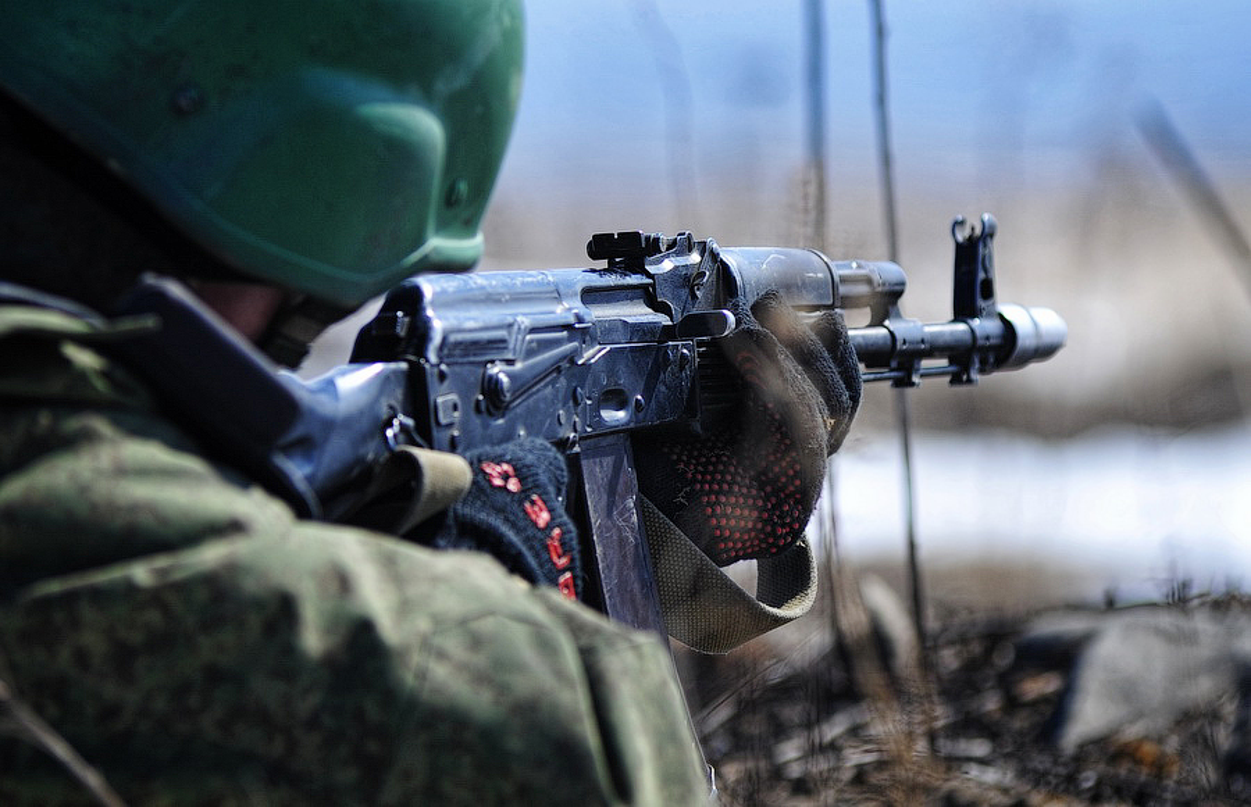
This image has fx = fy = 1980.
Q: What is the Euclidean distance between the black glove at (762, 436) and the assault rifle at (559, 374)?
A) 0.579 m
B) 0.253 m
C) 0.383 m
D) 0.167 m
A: D
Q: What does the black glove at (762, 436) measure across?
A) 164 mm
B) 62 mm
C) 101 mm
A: C
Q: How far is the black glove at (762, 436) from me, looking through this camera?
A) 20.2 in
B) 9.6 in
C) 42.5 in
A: C
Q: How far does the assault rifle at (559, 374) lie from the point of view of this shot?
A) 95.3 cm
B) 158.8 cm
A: A
